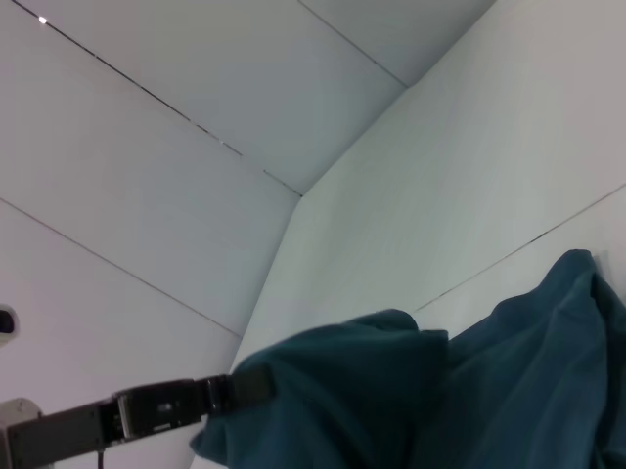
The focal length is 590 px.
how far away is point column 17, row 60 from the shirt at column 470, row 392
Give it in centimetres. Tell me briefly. Around 109.2 cm.
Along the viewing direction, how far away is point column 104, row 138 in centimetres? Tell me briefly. Around 118.7 cm.
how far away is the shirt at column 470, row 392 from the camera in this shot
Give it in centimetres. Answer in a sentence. Its depth is about 43.8 cm.
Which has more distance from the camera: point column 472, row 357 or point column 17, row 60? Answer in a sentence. Point column 17, row 60, it's more distant.
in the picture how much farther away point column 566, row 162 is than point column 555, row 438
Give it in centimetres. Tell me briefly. Around 16.1 cm deeper.
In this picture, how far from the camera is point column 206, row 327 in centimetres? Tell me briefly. 113.3 cm or so.
